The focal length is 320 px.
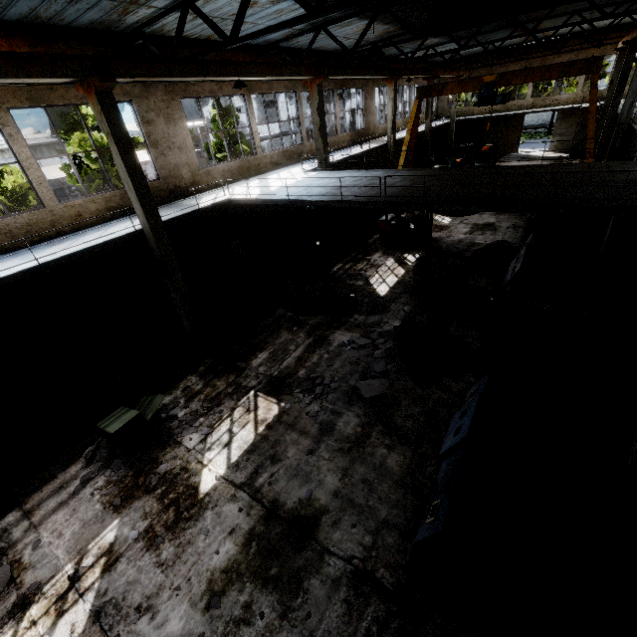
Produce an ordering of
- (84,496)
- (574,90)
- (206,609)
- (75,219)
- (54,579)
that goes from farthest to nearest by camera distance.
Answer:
1. (574,90)
2. (75,219)
3. (84,496)
4. (54,579)
5. (206,609)

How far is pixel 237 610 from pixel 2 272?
365 inches

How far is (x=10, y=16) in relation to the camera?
27.3ft

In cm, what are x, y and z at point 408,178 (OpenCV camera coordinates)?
(321, -499, 1137)

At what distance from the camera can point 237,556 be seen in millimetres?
5656

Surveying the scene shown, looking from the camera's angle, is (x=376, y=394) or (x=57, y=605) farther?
(x=376, y=394)

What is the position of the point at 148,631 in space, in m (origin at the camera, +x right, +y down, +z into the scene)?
(-2.64, 4.86, 4.95)

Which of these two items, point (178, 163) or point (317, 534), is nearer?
point (317, 534)

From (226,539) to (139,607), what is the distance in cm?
153

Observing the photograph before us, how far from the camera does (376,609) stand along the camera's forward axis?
4832mm

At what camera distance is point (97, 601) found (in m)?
5.36

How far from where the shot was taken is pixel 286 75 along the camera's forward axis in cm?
1292

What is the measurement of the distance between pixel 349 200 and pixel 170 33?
31.1 ft

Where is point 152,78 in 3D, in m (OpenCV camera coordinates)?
(-4.65, -6.75, 8.94)

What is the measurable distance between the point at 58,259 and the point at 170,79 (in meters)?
6.20

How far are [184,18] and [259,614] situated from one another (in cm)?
1443

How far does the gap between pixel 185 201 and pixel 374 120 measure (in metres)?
19.5

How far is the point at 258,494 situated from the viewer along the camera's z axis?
21.5 feet

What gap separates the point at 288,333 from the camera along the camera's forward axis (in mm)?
11305

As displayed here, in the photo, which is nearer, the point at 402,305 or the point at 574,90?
the point at 402,305

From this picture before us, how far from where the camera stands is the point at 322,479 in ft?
21.9

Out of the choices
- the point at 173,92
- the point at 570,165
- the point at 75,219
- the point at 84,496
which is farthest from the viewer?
the point at 173,92

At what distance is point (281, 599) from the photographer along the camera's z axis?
16.6ft
